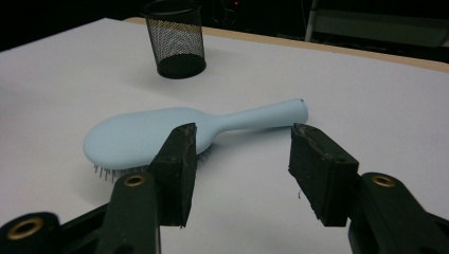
Which is it in the photo: is the handle near (277, 114) to the left or to the right of the cup near (172, 16)?

right

Tell me whether the light blue hairbrush near (124, 142) has to head closer to the camera or farther from the camera to reach the cup near (172, 16).

farther

What displacement of the light blue hairbrush near (124, 142), in camera-frame left/right, up/down and forward/back, would make it coincide with the handle near (277, 114)? (Unit: centimetres) Positive means right and down and forward.

14.2, -2.6, 4.7

For moving the handle near (277, 114) to the cup near (172, 16), state the direction in the image: up or down.

up

Would you say the handle near (277, 114) is wider than 1 cm? (yes/no)

yes

